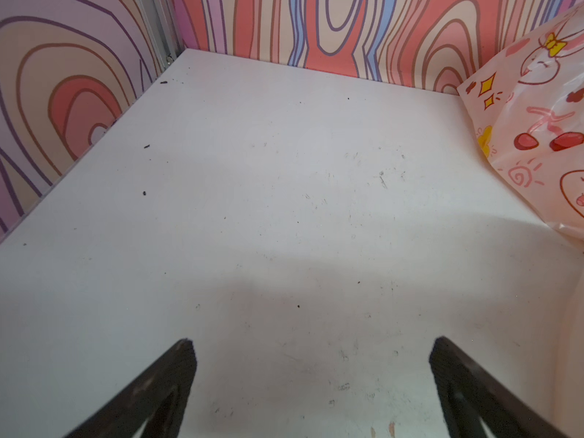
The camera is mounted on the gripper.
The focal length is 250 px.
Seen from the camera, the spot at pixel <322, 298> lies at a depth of 18.9 centimeters.
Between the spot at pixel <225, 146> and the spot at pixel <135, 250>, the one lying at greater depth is the spot at pixel <225, 146>.
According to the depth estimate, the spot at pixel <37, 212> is 22.2 centimeters from the camera.
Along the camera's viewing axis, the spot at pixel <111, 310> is 18.2 centimeters out.
